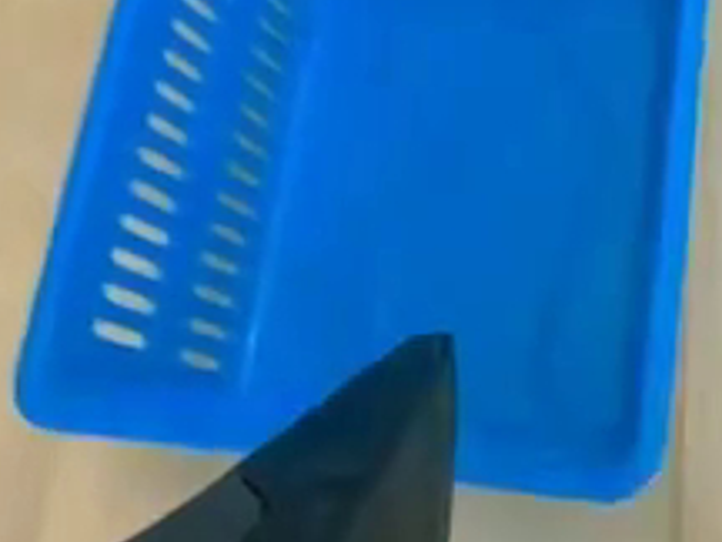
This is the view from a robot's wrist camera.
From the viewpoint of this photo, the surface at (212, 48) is 235 millimeters away.
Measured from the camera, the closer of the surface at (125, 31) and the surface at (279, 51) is the surface at (125, 31).
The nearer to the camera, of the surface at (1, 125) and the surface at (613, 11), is the surface at (613, 11).
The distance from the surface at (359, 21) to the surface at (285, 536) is 209 millimeters.
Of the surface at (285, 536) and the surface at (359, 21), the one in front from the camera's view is the surface at (285, 536).
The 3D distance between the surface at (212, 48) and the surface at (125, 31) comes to 25 millimeters.
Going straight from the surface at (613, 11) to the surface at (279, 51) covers 79 millimeters.
